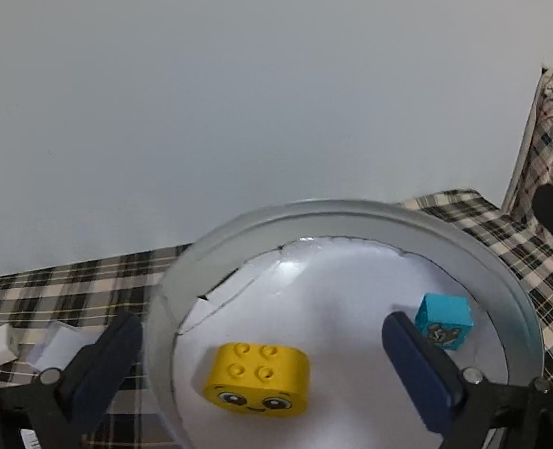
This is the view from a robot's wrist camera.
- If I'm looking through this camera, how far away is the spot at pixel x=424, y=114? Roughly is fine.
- About 35 cm from the camera.
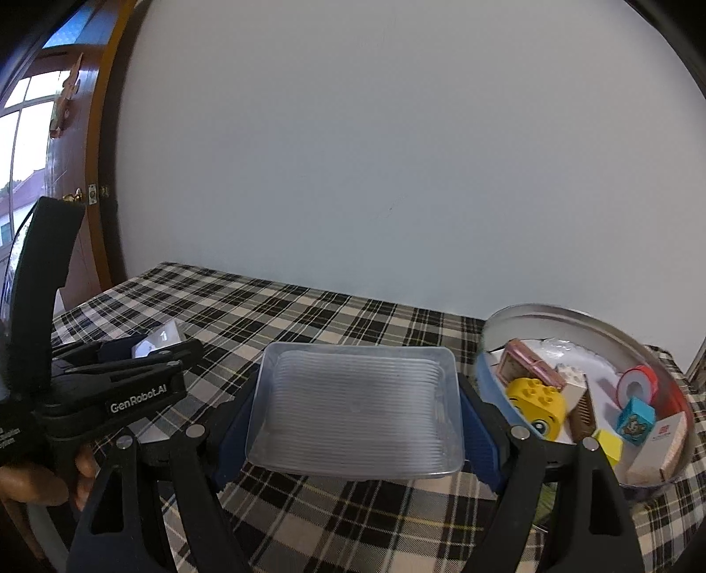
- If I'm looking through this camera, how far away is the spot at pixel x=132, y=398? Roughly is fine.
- About 8 cm from the camera.
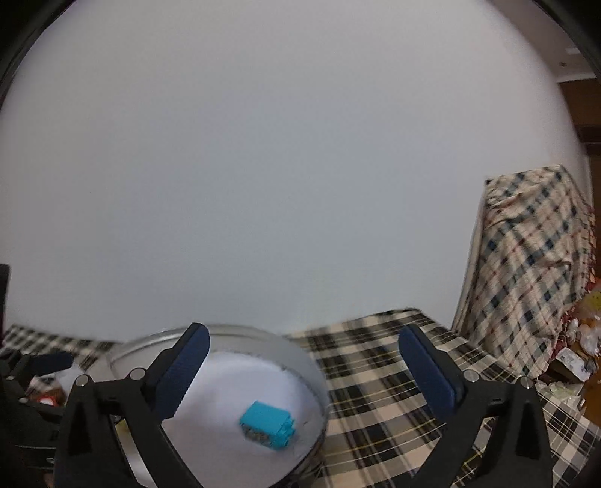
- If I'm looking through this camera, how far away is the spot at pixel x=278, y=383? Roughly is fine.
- About 25 cm from the camera.
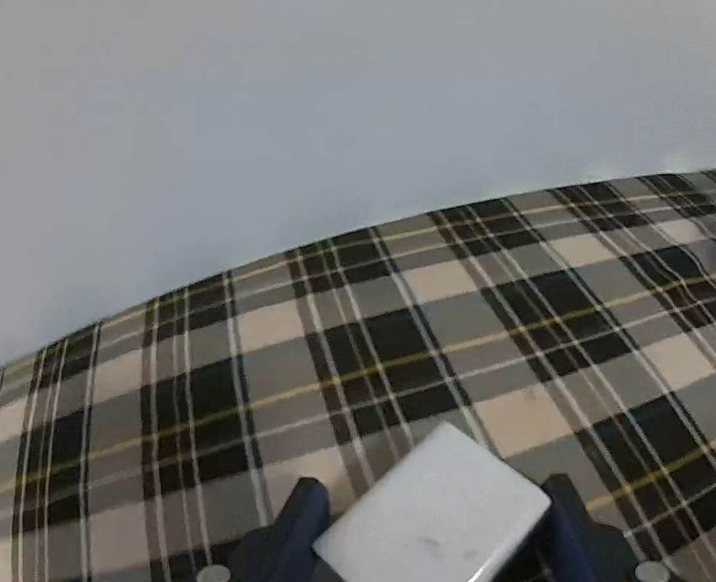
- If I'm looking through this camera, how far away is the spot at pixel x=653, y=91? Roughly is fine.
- About 21 cm from the camera.
